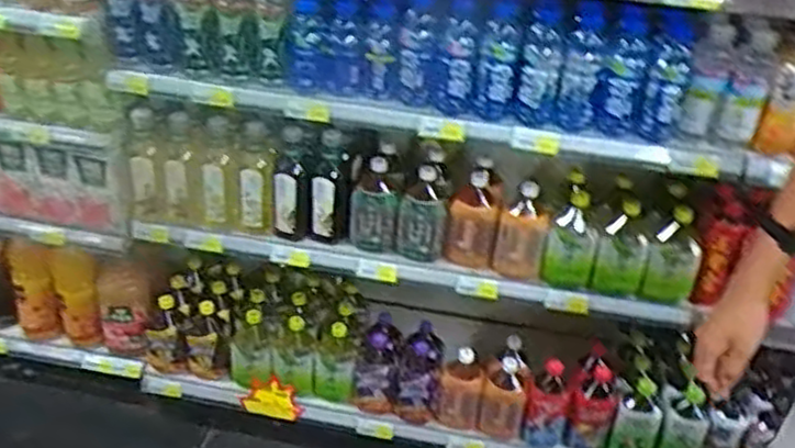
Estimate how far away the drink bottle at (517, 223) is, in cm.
166.8
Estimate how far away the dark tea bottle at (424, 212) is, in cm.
168.3
